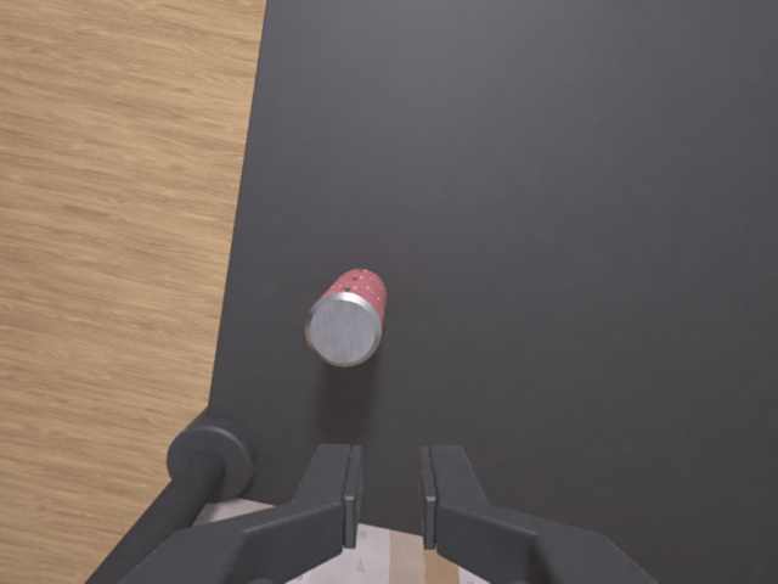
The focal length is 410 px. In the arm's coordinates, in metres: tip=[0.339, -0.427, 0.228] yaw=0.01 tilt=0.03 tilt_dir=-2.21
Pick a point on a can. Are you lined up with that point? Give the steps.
Can: at (348, 319)
Where the gripper would land: (396, 281)
Offset right in the image ≈ -0.032 m
Offset up in the image ≈ -0.005 m
Image right, in the arm's axes = (cos(yaw), sin(yaw)) = (cos(0.01), sin(0.01)) = (1.000, 0.010)
Image up, in the arm's axes = (-sin(yaw), cos(yaw)) = (-0.010, 1.000)
Move = offset right × image right + offset up × image up = -0.032 × (1.000, 0.010) + (-0.005) × (-0.010, 1.000) = (-0.032, -0.005) m
New position = tip + move = (0.339, -0.427) + (-0.032, -0.005) = (0.307, -0.432) m
Length of the move = √((-0.032)² + (-0.005)²) = 0.032 m
Lined up (within 0.02 m)? 0.032 ≥ 0.02, so no
